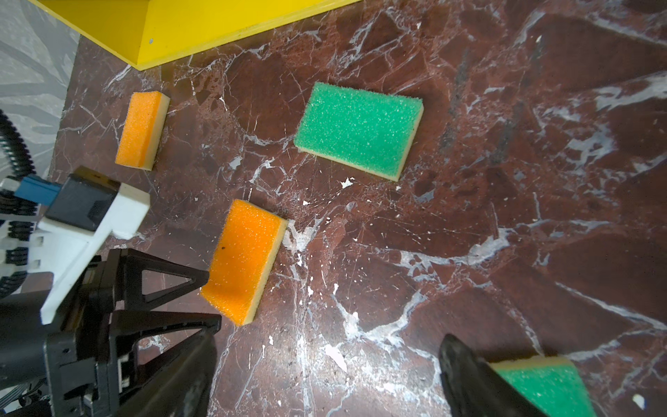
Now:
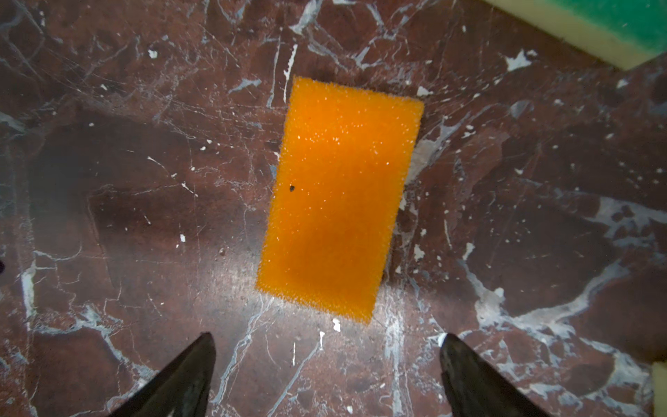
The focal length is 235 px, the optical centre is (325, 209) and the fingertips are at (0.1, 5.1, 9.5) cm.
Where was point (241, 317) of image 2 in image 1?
[224, 336]
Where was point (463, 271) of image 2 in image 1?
[334, 302]
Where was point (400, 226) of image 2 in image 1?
[299, 275]
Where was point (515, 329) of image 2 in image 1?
[368, 341]
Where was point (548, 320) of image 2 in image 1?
[386, 334]
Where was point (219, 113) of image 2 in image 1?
[219, 222]
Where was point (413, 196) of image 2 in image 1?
[305, 258]
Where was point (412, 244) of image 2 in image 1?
[306, 286]
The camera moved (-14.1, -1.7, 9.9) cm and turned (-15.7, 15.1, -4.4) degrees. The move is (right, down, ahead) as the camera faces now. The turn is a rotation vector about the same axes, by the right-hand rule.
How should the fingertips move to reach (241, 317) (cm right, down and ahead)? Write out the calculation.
Match in image 1: (224, 336)
Lens distortion: small
Without the rotation = (224, 336) rotated by (15.7, -15.1, 4.4) degrees = (147, 264)
Parallax in x = 147 - 241 = -94 px
Pixels from centre = 147 - 325 = -178 px
Depth = (focal length × move right - pixels from centre × move ahead) / parallax = (235 × (-14.1) - (-178) × 9.9) / (-94) = (-3313.5 - (-1762.2)) / (-94) = -1551.3 / (-94) = 16.5 cm
Right of the camera ≈ -5.9 cm
Down from the camera ≈ 7.0 cm
Offset = (right, down, depth) - fingertips = (-5.9, 7.0, 16.5) - (0.1, 5.1, 9.5) = (-6.0, 1.9, 7.0) cm
Is that point where the fingertips would close? no
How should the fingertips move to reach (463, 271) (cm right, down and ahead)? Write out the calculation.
Match in image 1: (334, 302)
Lens distortion: small
Without the rotation = (334, 302) rotated by (15.7, -15.1, 4.4) degrees = (268, 233)
Parallax in x = 268 - 463 = -195 px
Pixels from centre = 268 - 325 = -57 px
Depth = (focal length × move right - pixels from centre × move ahead) / parallax = (235 × (-14.1) - (-57) × 9.9) / (-195) = (-3313.5 - (-564.3)) / (-195) = -2749.2 / (-195) = 14.1 cm
Right of the camera ≈ 8.3 cm
Down from the camera ≈ 3.5 cm
Offset = (right, down, depth) - fingertips = (8.3, 3.5, 14.1) - (0.1, 5.1, 9.5) = (8.2, -1.6, 4.6) cm
Is that point where the fingertips would close? no
